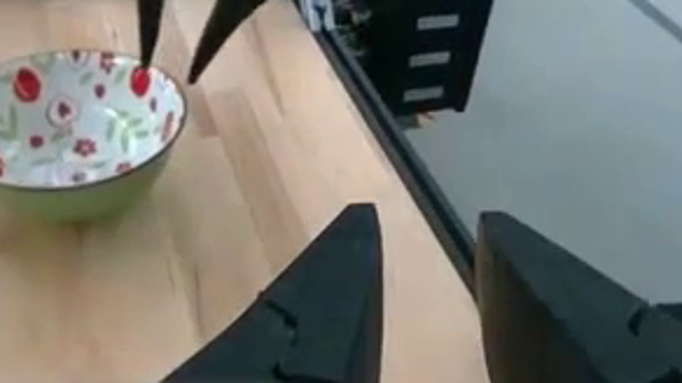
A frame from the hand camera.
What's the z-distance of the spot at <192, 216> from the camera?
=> Around 423 millimeters.
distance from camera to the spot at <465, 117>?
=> Roughly 1799 millimeters from the viewpoint.
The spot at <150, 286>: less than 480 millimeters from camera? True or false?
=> True.
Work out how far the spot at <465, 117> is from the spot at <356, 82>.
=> Estimated: 1304 millimeters.
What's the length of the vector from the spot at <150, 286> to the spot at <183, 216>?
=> Best guess: 50 millimeters.
